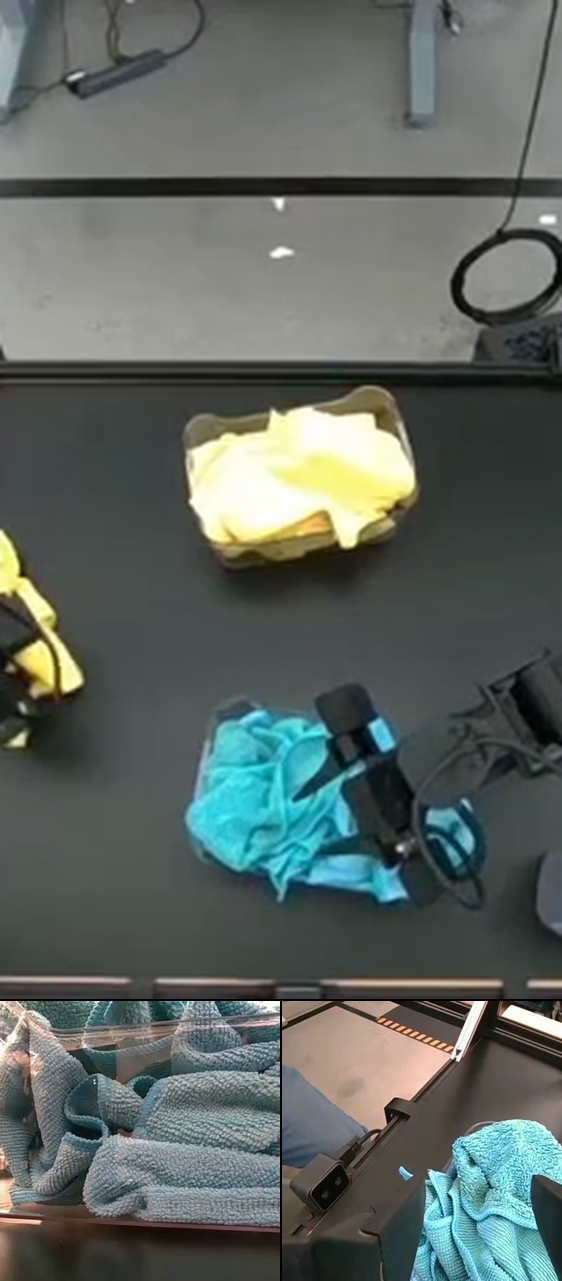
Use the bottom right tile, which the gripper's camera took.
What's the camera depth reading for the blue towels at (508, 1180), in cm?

17.6 centimeters

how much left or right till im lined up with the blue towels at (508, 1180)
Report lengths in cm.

right by 2.6 centimeters

